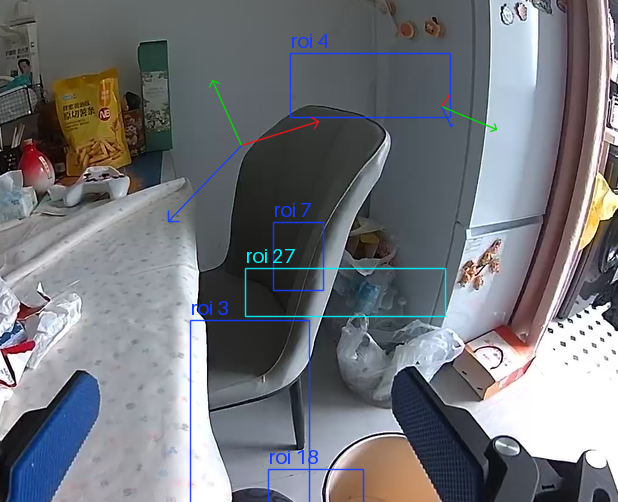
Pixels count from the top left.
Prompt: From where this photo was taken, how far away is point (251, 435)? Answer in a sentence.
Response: Point (251, 435) sits about 99.8 centimetres away.

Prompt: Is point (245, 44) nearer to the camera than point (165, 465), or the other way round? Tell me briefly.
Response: Point (165, 465), I think.

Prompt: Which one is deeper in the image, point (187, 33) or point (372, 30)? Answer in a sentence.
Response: Point (372, 30) is farther.

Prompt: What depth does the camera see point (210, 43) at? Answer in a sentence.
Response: Its depth is about 100.1 centimetres.

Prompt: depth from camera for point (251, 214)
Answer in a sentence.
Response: The depth is 91.5 centimetres.

